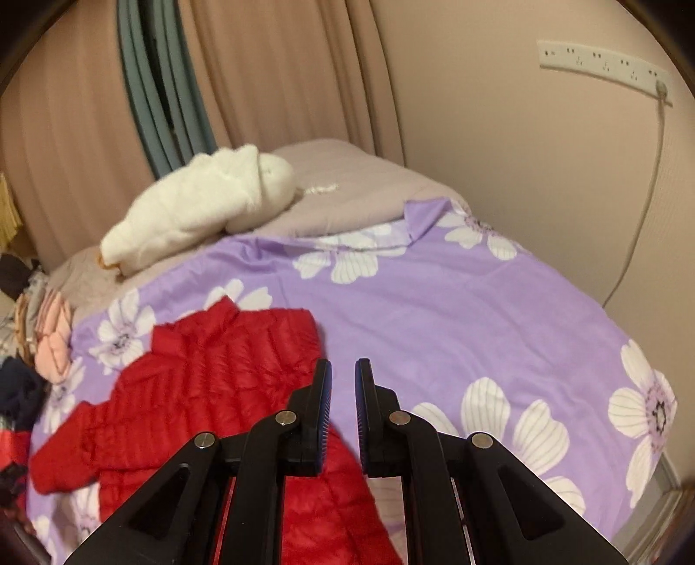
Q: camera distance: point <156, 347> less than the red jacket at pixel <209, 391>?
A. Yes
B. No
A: B
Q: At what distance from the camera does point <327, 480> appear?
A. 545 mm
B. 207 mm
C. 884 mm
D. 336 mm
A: B
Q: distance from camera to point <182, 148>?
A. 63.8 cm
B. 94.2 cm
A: B
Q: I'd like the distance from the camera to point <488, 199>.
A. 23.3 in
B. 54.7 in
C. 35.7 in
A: C
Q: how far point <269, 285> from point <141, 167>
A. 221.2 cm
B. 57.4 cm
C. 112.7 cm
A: C
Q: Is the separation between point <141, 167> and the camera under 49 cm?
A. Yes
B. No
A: B
